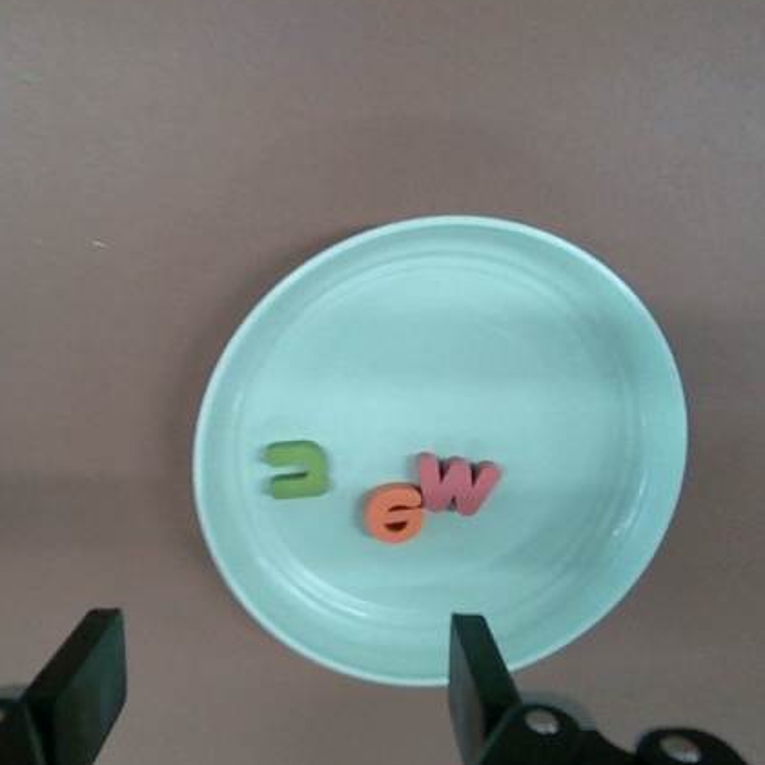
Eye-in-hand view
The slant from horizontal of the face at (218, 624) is 0°.
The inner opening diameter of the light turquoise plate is 191 millimetres.
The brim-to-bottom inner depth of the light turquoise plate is 22 millimetres.
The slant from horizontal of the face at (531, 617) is 39°.
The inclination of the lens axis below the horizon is 74°.
